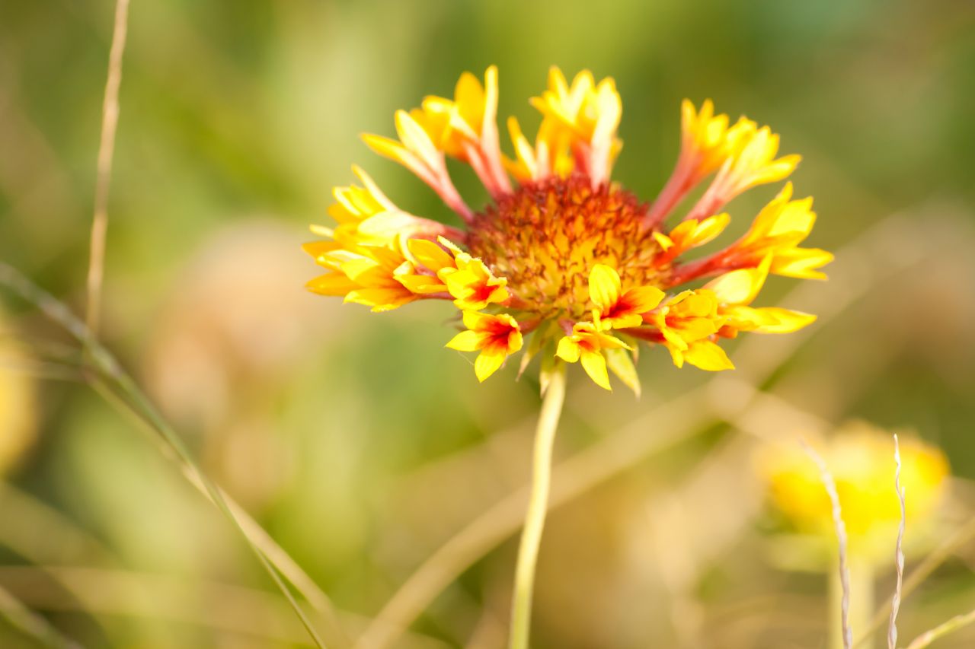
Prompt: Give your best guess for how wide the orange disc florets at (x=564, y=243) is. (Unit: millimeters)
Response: about 23 mm

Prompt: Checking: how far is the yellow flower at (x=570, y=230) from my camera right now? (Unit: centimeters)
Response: about 18.4 cm

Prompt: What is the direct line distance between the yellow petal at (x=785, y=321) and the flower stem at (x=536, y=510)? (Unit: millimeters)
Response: about 36 mm

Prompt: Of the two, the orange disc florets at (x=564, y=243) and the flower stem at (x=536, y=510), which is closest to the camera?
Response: the flower stem

